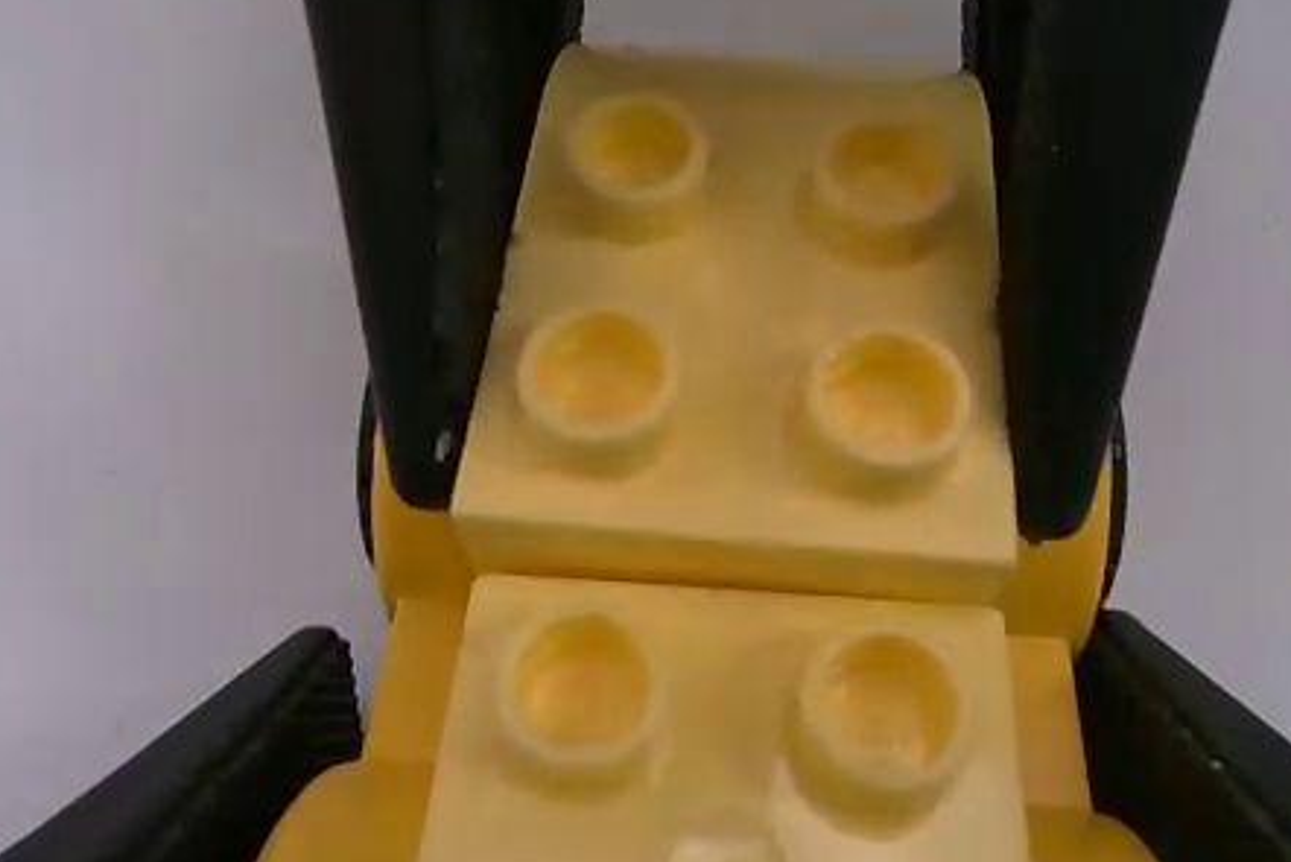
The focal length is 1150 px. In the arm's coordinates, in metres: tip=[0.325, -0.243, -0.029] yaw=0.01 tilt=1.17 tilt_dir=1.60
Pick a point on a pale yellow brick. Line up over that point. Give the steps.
Pale yellow brick: at (725, 813)
Spot straight below the gripper: (708, 685)
Error right in the picture ~ 0.002 m
Error up in the picture ~ -0.019 m
Picture right, in the arm's axes = (cos(yaw), sin(yaw)) = (cos(0.01), sin(0.01)) = (1.000, 0.010)
Picture up, in the arm's axes = (-sin(yaw), cos(yaw)) = (-0.010, 1.000)
Move = error right * picture right + error up * picture up = 0.002 * (1.000, 0.010) + (-0.019) * (-0.010, 1.000) = (0.002, -0.019) m
New position = tip + move = (0.325, -0.243) + (0.002, -0.019) = (0.327, -0.262) m
Distance to move = sqrt(0.002**2 + (-0.019)**2) = 0.019 m
Lined up before the move (within 0.02 m)? 0.019 < 0.02, so yes
